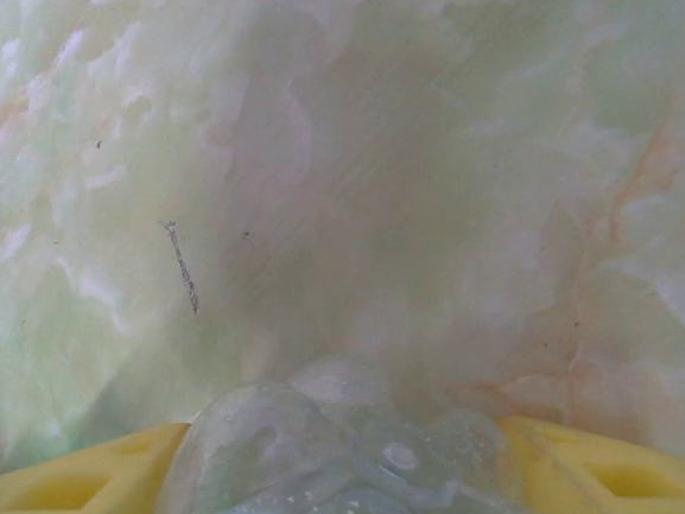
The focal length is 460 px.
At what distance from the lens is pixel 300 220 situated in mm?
112

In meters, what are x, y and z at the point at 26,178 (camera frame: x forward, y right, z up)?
(0.161, -0.112, 0.028)

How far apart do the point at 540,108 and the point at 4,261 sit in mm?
185

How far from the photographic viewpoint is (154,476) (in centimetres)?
7.1

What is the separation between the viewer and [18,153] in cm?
16.3

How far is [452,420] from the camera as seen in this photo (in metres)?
0.095

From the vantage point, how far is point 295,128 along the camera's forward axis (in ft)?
0.368

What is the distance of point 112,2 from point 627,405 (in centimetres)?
17.0

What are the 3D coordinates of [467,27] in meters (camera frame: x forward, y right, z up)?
(0.094, 0.025, 0.046)

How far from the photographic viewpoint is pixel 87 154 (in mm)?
146

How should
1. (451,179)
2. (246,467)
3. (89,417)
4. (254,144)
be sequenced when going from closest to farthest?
1. (246,467)
2. (451,179)
3. (254,144)
4. (89,417)

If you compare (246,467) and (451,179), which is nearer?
(246,467)

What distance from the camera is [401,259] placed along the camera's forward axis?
0.101 metres

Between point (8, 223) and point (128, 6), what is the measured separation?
0.299ft

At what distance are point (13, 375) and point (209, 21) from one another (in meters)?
0.145

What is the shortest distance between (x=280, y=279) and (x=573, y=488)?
0.075 m

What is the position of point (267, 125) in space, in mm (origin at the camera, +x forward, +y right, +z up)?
(116, -19, 33)

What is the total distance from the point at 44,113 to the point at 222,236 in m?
0.089

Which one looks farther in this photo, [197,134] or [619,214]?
[197,134]

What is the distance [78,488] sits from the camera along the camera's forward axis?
0.234 feet

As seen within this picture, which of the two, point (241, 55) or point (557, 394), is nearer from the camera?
point (557, 394)

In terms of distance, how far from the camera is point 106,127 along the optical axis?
0.142 m

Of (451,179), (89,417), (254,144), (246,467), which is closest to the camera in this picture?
(246,467)
